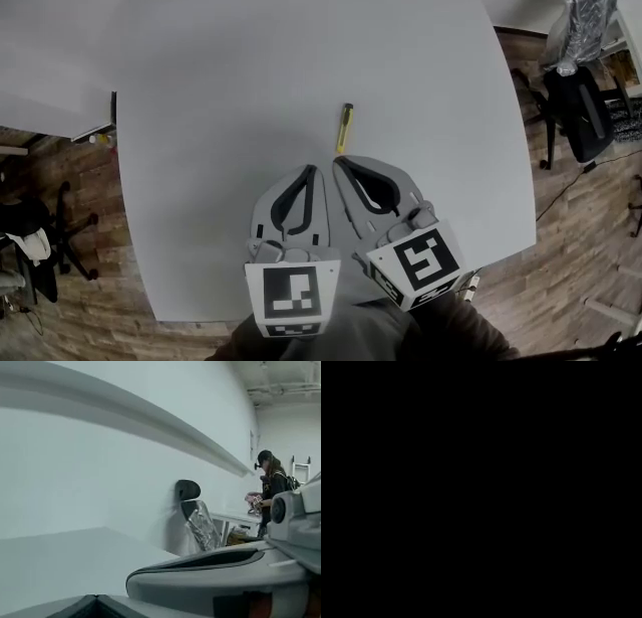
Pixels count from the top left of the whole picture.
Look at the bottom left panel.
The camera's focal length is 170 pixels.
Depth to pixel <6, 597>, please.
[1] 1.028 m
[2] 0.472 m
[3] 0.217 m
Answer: 3
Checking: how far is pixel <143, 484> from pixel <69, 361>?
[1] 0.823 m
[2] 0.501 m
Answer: 1
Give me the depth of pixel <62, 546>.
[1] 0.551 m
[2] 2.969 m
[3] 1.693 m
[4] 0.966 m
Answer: 1
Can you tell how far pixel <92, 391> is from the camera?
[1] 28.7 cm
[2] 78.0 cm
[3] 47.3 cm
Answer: 2
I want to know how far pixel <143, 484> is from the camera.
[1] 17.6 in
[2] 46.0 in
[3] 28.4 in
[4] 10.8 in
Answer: 2
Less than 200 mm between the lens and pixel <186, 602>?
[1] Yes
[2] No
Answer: 1
